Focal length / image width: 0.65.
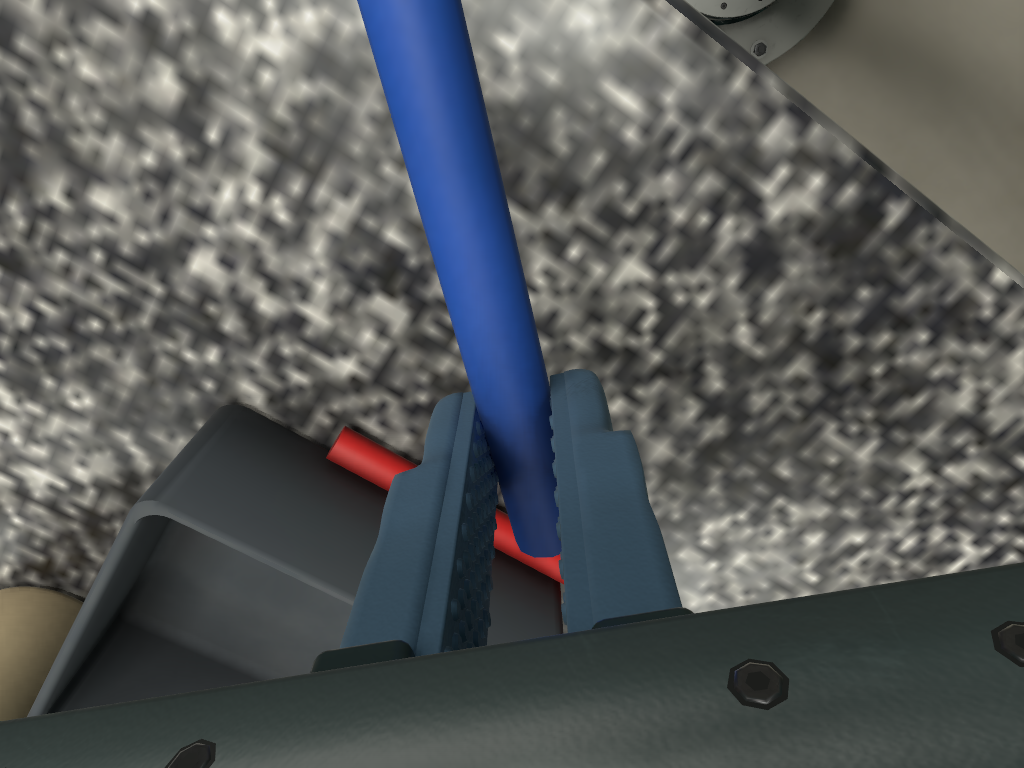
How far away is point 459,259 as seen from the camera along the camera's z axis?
120 mm

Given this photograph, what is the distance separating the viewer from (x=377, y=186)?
25.1 centimetres

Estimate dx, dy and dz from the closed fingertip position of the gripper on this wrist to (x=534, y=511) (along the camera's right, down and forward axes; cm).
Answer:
(0.2, 1.9, -0.7)

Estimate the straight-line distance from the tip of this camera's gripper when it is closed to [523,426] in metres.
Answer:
0.02

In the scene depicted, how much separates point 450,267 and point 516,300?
1.4 cm

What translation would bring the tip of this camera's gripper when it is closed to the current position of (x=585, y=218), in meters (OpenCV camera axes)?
(0.025, -0.071, 0.102)

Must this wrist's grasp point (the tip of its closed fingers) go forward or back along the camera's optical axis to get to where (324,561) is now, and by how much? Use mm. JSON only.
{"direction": "forward", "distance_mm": 95}

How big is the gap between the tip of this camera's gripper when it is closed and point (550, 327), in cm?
12.6

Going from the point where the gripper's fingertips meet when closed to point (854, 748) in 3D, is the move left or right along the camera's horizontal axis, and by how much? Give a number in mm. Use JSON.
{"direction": "right", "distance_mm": 22}

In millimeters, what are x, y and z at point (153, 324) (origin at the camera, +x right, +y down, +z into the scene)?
(-148, -25, 278)

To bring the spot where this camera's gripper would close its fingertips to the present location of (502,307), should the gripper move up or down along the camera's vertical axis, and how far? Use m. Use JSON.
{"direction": "up", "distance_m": 0.022}

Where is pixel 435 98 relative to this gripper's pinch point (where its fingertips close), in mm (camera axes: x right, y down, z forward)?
(-15, -53, -45)

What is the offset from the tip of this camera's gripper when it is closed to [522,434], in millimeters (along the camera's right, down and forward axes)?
(0, 2, -16)

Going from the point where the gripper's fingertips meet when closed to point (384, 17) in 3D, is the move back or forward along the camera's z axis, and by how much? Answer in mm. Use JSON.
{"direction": "back", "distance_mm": 50}

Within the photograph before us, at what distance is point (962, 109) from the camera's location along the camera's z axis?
1.08 meters

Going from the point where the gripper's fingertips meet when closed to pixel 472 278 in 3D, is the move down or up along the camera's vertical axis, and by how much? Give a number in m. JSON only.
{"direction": "up", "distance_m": 0.027}

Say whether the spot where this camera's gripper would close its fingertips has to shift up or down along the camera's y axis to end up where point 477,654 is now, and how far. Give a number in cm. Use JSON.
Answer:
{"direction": "down", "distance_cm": 1.8}

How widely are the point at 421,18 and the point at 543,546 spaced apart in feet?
0.35

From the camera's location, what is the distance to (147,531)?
26.0 centimetres
